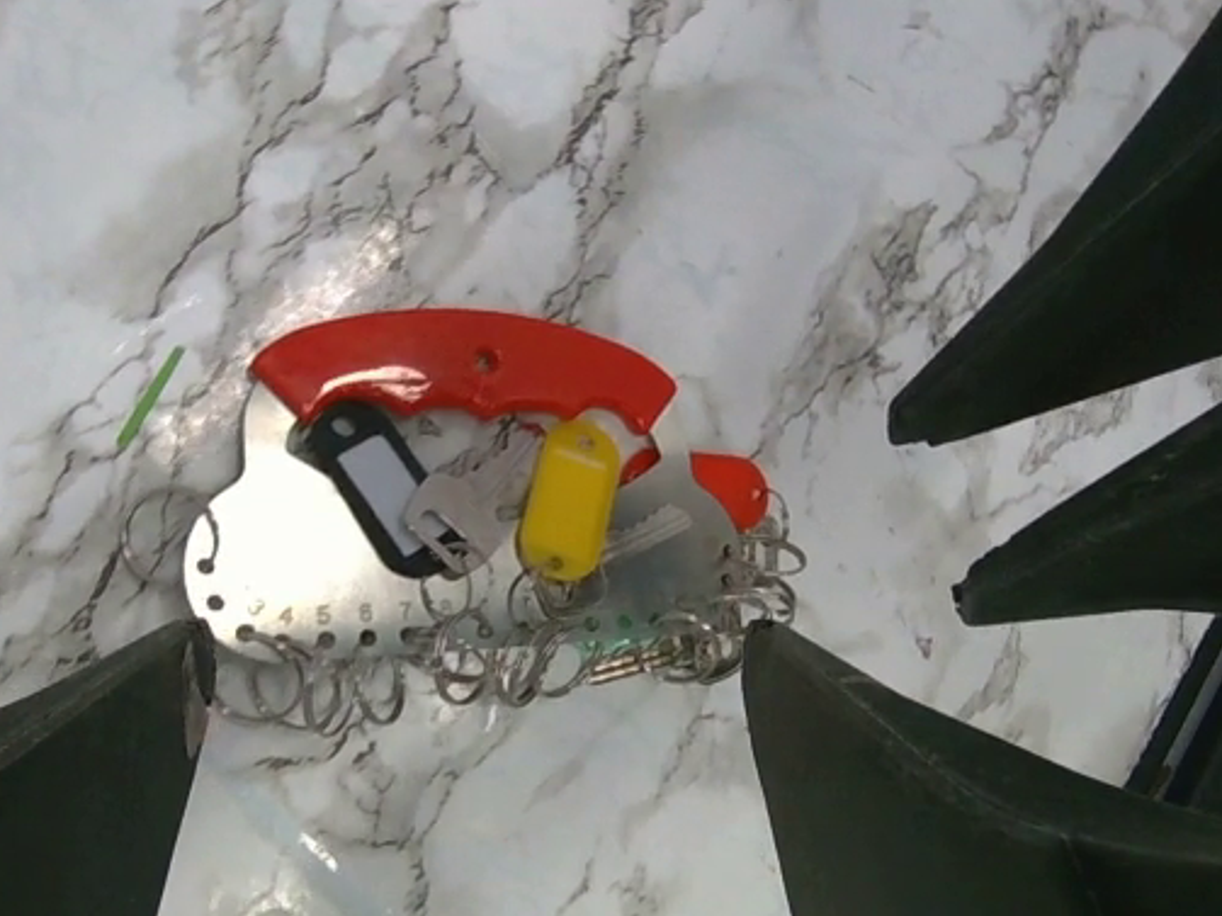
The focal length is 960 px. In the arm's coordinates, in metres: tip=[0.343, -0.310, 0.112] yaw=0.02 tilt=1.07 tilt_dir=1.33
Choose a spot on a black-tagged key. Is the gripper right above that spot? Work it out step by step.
Black-tagged key: at (368, 470)
Where the gripper would land: (335, 648)
Gap right in the picture ≈ 0.006 m
Gap up in the picture ≈ 0.043 m
Picture right, in the arm's axes = (cos(yaw), sin(yaw)) = (cos(0.02), sin(0.02)) = (1.000, 0.020)
Picture up, in the arm's axes = (-sin(yaw), cos(yaw)) = (-0.020, 1.000)
Move = gap right * picture right + gap up * picture up = 0.006 * (1.000, 0.020) + 0.043 * (-0.020, 1.000) = (0.005, 0.043) m
Goal = tip + move = (0.343, -0.310) + (0.005, 0.043) = (0.348, -0.267) m
Length of the move = sqrt(0.005^2 + 0.043^2) = 0.043 m
Lined up (within 0.02 m)? 0.043 >= 0.02, so no
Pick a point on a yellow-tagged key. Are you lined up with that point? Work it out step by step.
Yellow-tagged key: at (569, 494)
Where the gripper would land: (335, 648)
Gap right in the picture ≈ 0.059 m
Gap up in the picture ≈ 0.040 m
Picture right, in the arm's axes = (cos(yaw), sin(yaw)) = (cos(0.02), sin(0.02)) = (1.000, 0.020)
Picture up, in the arm's axes = (-sin(yaw), cos(yaw)) = (-0.020, 1.000)
Move = gap right * picture right + gap up * picture up = 0.059 * (1.000, 0.020) + 0.040 * (-0.020, 1.000) = (0.058, 0.041) m
Goal = tip + move = (0.343, -0.310) + (0.058, 0.041) = (0.401, -0.269) m
Length of the move = sqrt(0.058^2 + 0.041^2) = 0.071 m
Lined up (within 0.02 m)? 0.071 >= 0.02, so no
